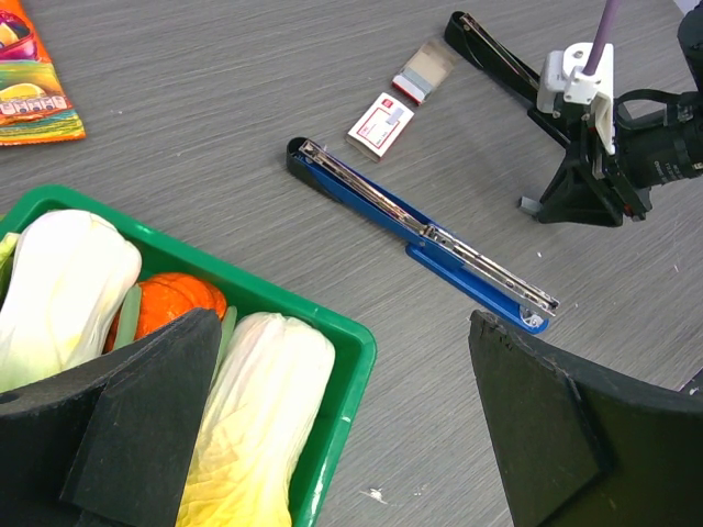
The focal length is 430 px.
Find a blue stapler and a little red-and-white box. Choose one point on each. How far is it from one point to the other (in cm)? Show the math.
Blue stapler: pixel (516, 301), depth ≈ 39.2 cm
Little red-and-white box: pixel (379, 126), depth ≈ 41.8 cm
Offset across the image ≈ 20.8 cm
Depth offset = 41.8 − 39.2 = 2.6 cm
Straight-line distance = √(offset across the image² + depth offset²) = √(20.8² + 2.6²) = 21.0 cm
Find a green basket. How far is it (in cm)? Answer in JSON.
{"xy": [165, 253], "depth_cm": 27.7}
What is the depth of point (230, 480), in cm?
22.4
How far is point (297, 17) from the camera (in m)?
0.448
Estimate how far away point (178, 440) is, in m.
0.114
